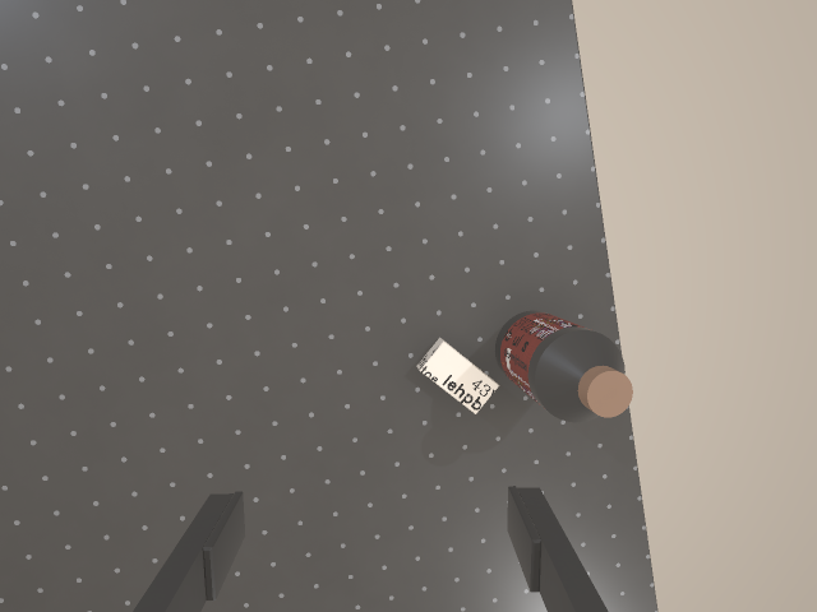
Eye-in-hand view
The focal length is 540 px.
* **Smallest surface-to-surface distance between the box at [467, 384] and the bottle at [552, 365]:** 1.0 cm
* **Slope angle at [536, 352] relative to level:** 88 degrees
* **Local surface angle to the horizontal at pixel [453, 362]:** 0 degrees
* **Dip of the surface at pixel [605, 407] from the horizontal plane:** 0 degrees
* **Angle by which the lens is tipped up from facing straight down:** 11 degrees
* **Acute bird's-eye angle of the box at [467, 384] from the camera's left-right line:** 39 degrees
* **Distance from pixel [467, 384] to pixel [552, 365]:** 9.8 cm
